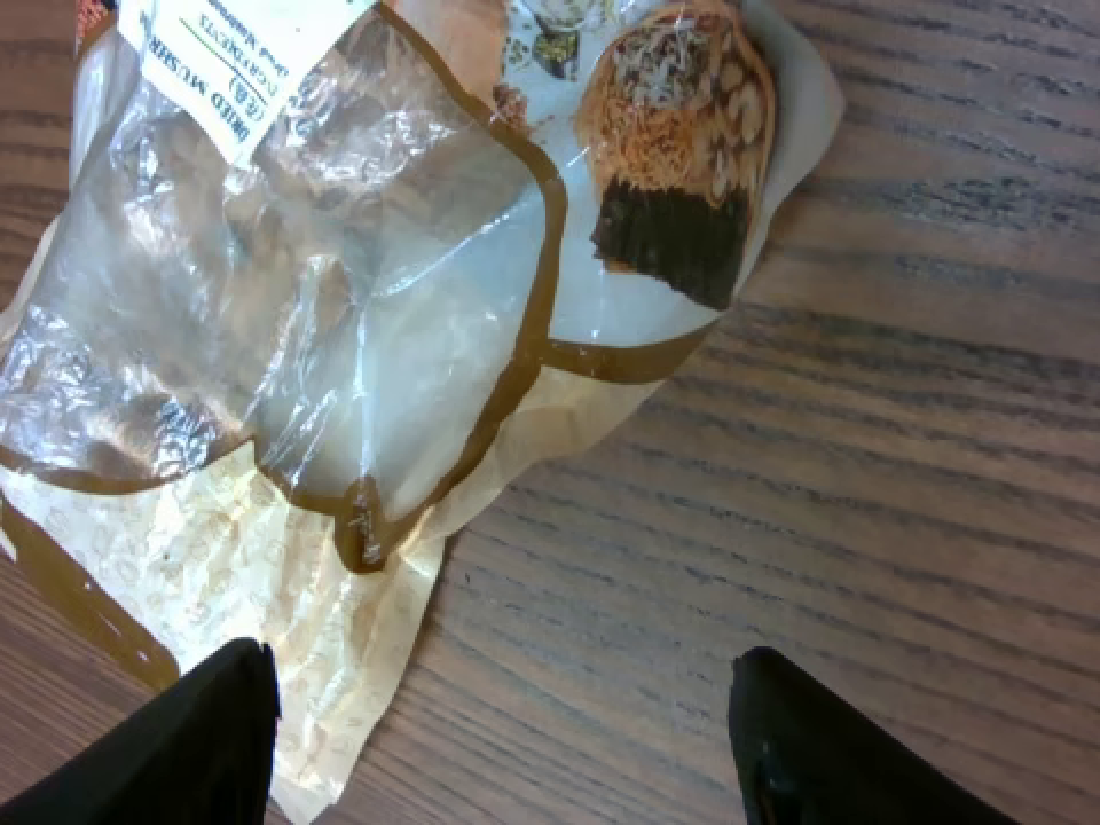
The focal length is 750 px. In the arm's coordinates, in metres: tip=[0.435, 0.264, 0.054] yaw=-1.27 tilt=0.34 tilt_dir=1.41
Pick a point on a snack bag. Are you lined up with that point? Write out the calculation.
Snack bag: at (402, 241)
Going straight down, the gripper lands at: (612, 505)
Offset right in the image: about -0.034 m
Offset up in the image: about 0.051 m
Image right, in the arm's axes = (cos(yaw), sin(yaw)) = (cos(-1.27), sin(-1.27)) = (0.296, -0.955)
Image up, in the arm's axes = (-sin(yaw), cos(yaw)) = (0.955, 0.296)
Move = offset right * image right + offset up * image up = -0.034 * (0.296, -0.955) + 0.051 * (0.955, 0.296) = (0.039, 0.048) m
Target = tip + move = (0.435, 0.264) + (0.039, 0.048) = (0.474, 0.312) m
Distance to move = sqrt(0.039^2 + 0.048^2) = 0.062 m
Lined up (within 0.02 m)? 0.062 >= 0.02, so no
